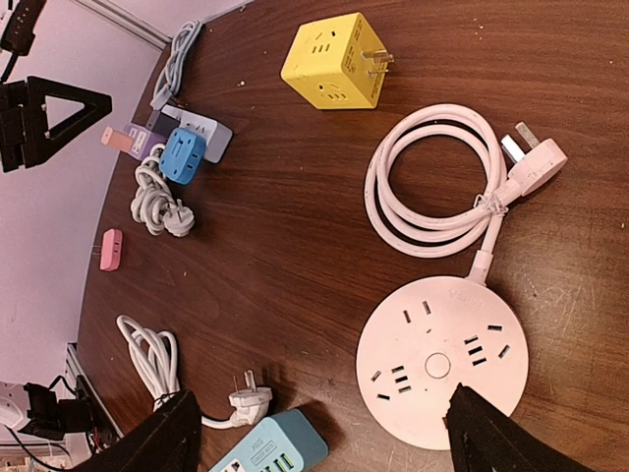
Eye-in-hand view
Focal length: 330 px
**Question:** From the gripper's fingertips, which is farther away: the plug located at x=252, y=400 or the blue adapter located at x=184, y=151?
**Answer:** blue adapter

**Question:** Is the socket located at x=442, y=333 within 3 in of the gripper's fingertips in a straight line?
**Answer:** no

